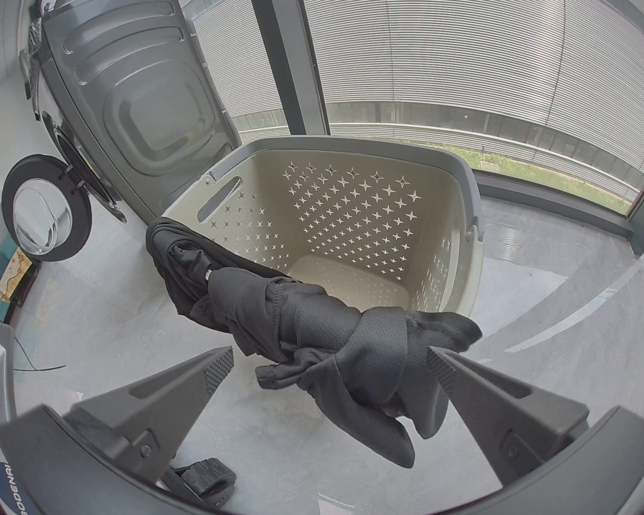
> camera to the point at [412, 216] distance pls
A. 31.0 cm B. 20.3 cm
A.
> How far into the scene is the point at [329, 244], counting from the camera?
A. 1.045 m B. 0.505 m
B.
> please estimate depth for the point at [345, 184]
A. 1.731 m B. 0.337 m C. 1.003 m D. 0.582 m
B.
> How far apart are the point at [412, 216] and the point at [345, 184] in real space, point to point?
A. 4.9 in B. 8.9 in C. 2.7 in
A.
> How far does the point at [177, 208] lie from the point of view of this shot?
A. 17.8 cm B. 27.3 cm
B.
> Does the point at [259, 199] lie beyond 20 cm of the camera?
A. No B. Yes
B.
